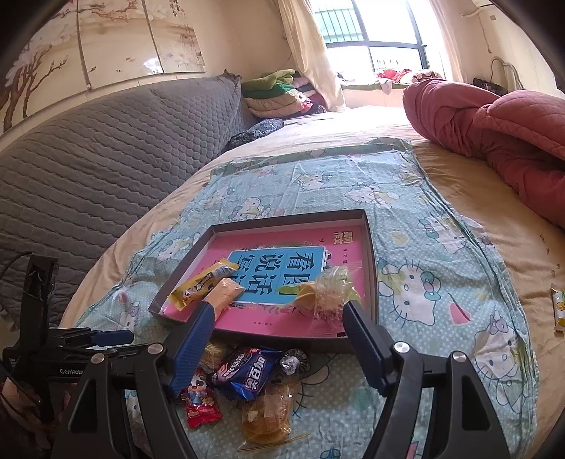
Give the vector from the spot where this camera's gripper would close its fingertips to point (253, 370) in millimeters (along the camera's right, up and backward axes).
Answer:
(-25, -74, -43)

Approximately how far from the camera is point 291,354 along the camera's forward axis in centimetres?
18.2

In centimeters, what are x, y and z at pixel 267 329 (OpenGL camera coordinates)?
(-1.4, -9.5, -23.9)

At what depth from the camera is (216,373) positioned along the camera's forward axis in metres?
0.188

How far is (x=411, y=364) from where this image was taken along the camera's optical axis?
62 mm

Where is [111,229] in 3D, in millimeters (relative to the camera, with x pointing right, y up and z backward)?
(-581, 63, -583)

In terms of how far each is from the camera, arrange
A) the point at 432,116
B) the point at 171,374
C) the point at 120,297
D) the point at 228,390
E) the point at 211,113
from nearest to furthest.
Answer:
the point at 171,374 → the point at 228,390 → the point at 120,297 → the point at 432,116 → the point at 211,113

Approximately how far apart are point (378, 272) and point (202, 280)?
0.248 metres

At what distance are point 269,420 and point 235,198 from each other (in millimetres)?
532

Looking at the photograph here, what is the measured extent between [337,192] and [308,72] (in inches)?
93.55

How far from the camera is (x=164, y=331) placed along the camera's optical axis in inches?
10.89

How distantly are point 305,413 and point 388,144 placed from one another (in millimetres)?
740

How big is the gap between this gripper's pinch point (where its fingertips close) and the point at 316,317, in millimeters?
116

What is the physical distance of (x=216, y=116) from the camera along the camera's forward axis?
118.4 centimetres

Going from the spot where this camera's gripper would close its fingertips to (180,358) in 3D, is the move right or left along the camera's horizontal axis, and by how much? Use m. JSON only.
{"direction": "left", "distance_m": 0.041}

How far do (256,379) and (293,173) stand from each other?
539 millimetres

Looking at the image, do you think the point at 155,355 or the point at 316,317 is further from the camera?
the point at 316,317

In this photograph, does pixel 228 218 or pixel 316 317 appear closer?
pixel 316 317

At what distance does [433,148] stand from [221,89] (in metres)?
1.470

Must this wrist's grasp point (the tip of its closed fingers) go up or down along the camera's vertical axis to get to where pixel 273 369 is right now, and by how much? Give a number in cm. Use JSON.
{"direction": "down", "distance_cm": 7.9}

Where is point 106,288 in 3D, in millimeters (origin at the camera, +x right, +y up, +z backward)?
(-426, -102, -399)

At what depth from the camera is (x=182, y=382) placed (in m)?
0.068

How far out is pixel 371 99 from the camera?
2.066 meters

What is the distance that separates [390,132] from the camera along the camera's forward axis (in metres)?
0.742

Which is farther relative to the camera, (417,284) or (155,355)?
(417,284)

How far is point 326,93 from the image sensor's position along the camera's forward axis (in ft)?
6.308

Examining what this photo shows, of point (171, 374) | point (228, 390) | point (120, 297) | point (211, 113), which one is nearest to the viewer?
point (171, 374)
